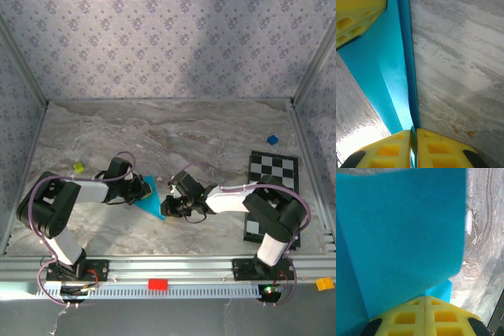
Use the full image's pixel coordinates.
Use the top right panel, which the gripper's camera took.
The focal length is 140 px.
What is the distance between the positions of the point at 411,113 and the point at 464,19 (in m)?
0.062

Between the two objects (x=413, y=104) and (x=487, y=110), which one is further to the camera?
(x=413, y=104)

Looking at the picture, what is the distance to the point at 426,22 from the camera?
73mm

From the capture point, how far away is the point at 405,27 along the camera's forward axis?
79 millimetres

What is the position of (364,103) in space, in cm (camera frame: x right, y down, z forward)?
(-5.5, 1.9, 13.2)

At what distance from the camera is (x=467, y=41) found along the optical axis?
0.063 m

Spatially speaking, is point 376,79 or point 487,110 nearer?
point 487,110

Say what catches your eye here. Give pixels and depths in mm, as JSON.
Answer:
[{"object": "blue sheet", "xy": [388, 80], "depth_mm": 99}]

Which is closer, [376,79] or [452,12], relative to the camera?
[452,12]

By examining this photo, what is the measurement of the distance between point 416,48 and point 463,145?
0.058 meters

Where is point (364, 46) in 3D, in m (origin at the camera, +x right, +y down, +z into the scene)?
(-0.045, -0.030, 0.106)

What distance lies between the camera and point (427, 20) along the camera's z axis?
0.072 meters

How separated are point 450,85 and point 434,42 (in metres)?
0.024

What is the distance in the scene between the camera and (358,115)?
14.7 centimetres

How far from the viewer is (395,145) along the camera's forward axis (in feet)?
0.230

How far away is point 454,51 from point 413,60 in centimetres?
2.6

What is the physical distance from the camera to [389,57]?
0.092 metres

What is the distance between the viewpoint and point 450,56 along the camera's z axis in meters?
0.069
